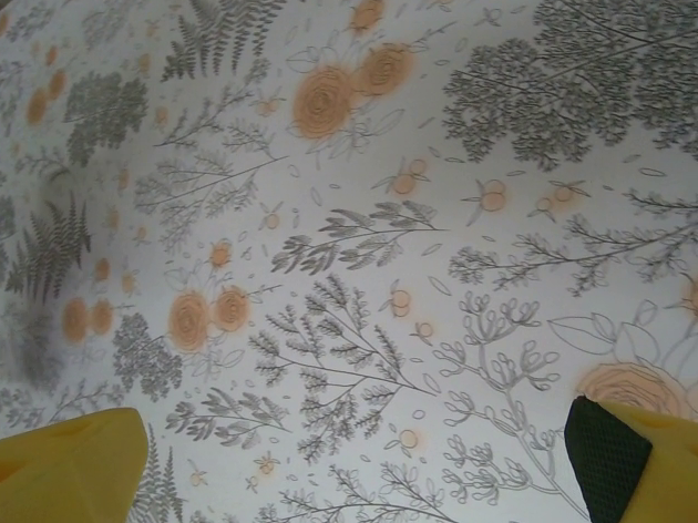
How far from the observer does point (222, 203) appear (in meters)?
0.296

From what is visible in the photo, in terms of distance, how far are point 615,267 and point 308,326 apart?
15.7cm

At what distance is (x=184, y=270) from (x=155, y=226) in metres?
0.050

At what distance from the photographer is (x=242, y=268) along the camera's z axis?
281mm

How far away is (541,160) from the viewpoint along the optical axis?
194mm

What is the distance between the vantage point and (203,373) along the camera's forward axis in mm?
291

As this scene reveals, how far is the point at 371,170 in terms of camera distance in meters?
0.239

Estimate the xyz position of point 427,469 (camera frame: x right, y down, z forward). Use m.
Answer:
(0.038, 0.101, 0.208)

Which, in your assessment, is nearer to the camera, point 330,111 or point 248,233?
point 330,111

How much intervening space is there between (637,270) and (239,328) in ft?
0.715

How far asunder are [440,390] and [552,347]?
0.056 m

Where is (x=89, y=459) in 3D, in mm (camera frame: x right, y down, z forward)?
(-45, 34, 75)

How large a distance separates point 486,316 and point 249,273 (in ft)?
0.492

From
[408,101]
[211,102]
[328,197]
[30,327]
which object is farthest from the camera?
[30,327]

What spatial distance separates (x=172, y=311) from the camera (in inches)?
12.30

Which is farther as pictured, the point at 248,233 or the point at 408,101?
the point at 248,233

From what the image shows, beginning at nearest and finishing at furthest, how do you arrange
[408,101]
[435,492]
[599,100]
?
[599,100] < [435,492] < [408,101]

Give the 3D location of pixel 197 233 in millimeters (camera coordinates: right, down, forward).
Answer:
(-107, -20, 306)

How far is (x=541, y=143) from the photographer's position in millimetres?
195

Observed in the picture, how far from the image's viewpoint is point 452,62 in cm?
22.0

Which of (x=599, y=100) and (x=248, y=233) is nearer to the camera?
(x=599, y=100)

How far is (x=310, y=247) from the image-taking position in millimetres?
255

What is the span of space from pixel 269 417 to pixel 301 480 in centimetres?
4.0
